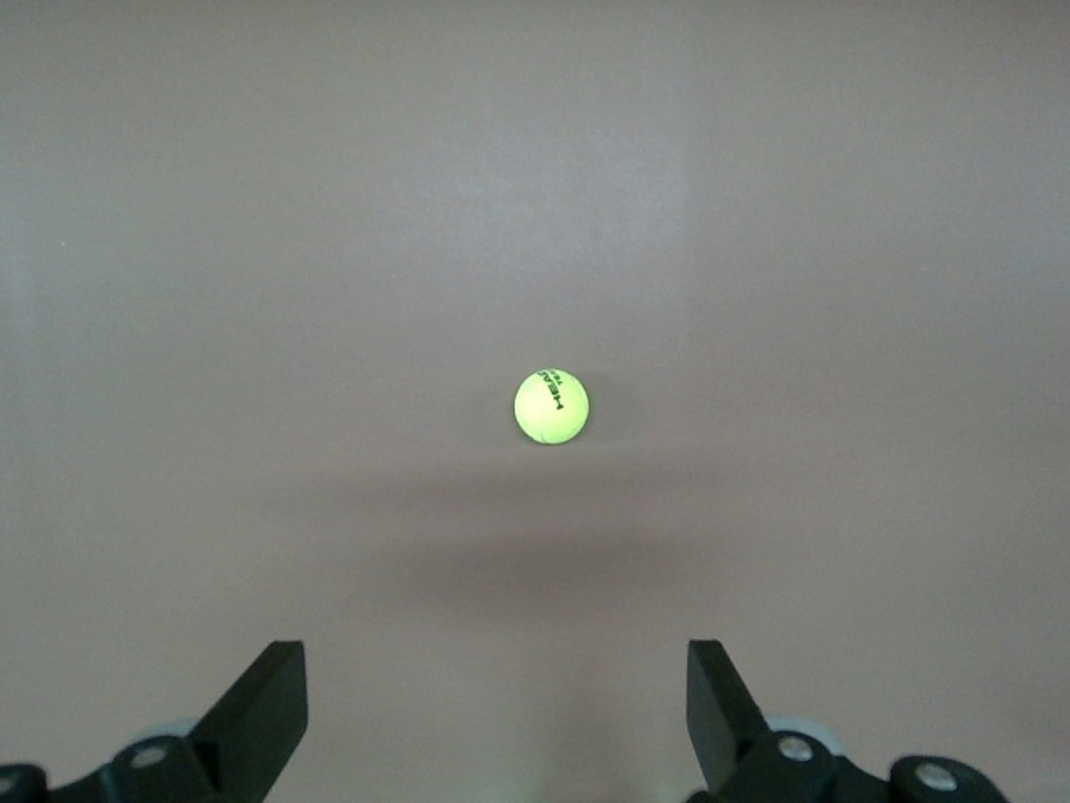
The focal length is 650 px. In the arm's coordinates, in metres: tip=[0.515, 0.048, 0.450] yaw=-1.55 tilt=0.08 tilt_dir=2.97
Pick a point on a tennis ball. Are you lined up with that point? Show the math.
Tennis ball: at (552, 405)
Going straight down, the gripper lands at: (535, 402)
Offset right in the picture ~ 0.014 m
Offset up in the picture ~ -0.002 m
Picture right, in the arm's axes = (cos(yaw), sin(yaw)) = (cos(-1.55), sin(-1.55)) = (0.021, -1.000)
Picture up, in the arm's axes = (-sin(yaw), cos(yaw)) = (1.000, 0.021)
Move = offset right * picture right + offset up * picture up = 0.014 * (0.021, -1.000) + (-0.002) * (1.000, 0.021) = (-0.002, -0.014) m
Goal = tip + move = (0.515, 0.048) + (-0.002, -0.014) = (0.513, 0.034) m
Distance to move = sqrt((-0.002)**2 + (-0.014)**2) = 0.014 m
Lined up (within 0.02 m)? 0.014 < 0.02, so yes
